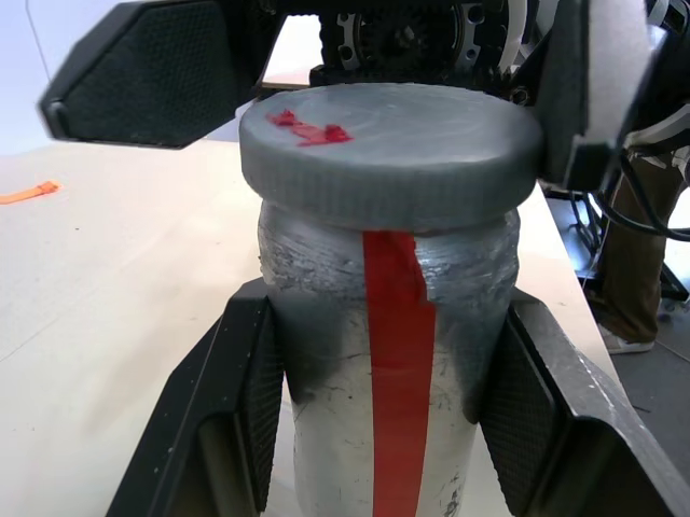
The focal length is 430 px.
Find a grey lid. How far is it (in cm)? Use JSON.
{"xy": [425, 180], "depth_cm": 5.5}
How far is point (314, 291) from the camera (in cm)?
6.5
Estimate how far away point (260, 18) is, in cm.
10.9
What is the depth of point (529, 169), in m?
0.060
